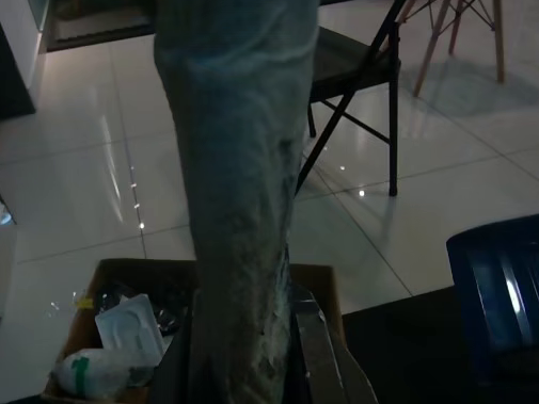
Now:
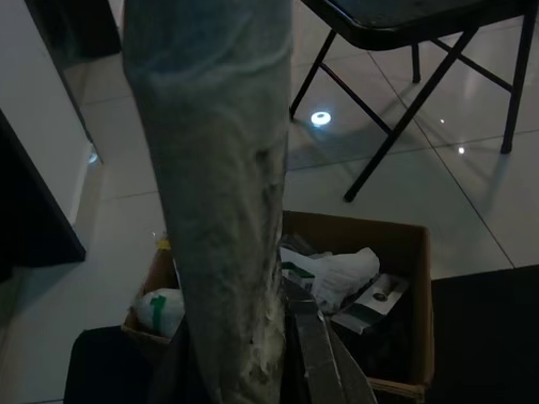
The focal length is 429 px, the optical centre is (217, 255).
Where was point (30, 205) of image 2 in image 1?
out of view
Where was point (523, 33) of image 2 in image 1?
[390, 96]
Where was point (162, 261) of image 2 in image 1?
[83, 321]
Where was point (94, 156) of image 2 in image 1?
[7, 216]
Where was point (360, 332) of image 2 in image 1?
hidden
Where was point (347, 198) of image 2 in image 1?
hidden
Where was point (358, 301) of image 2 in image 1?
hidden
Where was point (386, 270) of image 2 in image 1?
hidden
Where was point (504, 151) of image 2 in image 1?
[392, 194]
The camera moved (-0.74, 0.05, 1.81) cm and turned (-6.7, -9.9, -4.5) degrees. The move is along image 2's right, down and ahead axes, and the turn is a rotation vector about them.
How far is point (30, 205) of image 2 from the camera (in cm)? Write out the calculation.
Match in image 1: out of view, so can't triangulate
Estimated depth ≈ 82.3 cm
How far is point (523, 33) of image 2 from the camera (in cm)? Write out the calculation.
Match in image 1: (390, 96)
Lens distortion: too large to triangulate
Estimated depth ≈ 72.0 cm
